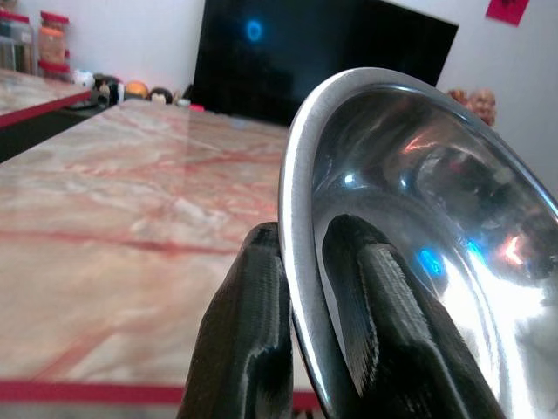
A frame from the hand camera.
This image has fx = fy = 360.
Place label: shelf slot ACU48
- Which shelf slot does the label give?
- The label gives shelf slot ACU48.
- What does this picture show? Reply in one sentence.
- A dark two-fingered gripper holds a shiny metal bowl by its rim over a marble-patterned table, with a black screen in the background.
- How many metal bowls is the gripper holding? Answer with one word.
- One
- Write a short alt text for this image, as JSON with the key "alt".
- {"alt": "Gripper fingers pinching the rim of a shiny steel bowl above a marbled tabletop"}
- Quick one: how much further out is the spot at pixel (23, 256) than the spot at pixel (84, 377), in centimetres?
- approximately 7.8 centimeters
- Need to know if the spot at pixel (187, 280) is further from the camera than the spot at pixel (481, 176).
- yes
